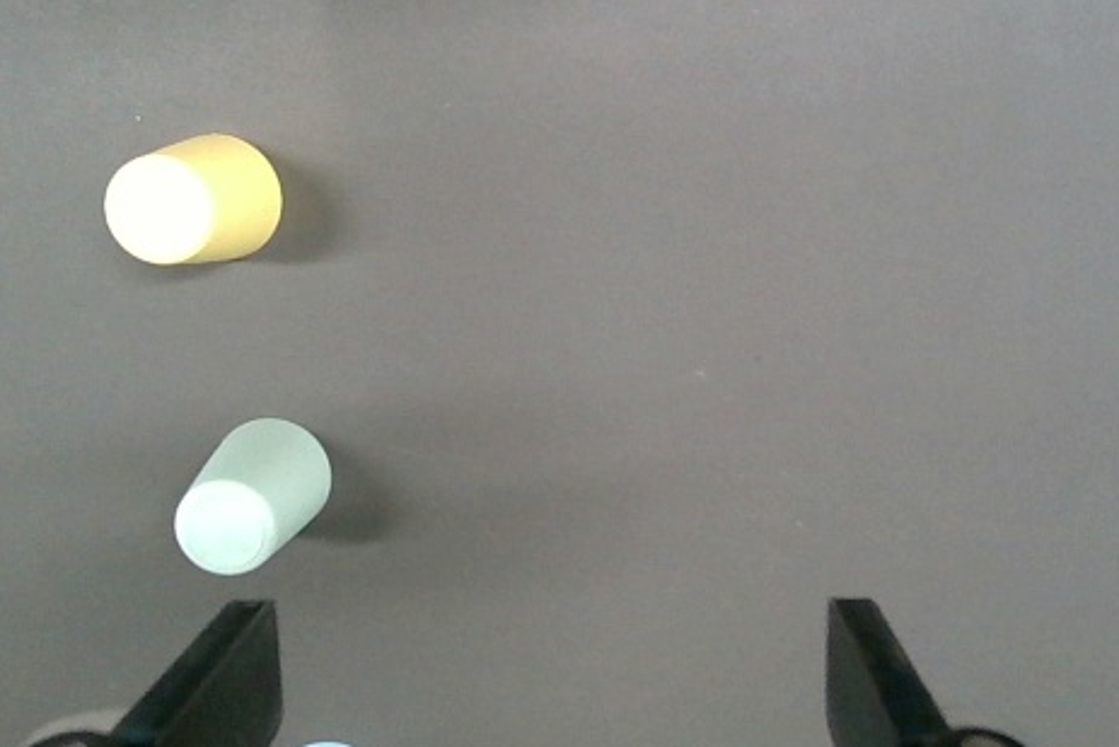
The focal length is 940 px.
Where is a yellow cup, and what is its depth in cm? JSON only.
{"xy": [199, 201], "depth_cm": 48.3}
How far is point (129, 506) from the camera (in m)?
0.596
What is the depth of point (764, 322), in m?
0.586
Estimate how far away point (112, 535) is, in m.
0.600
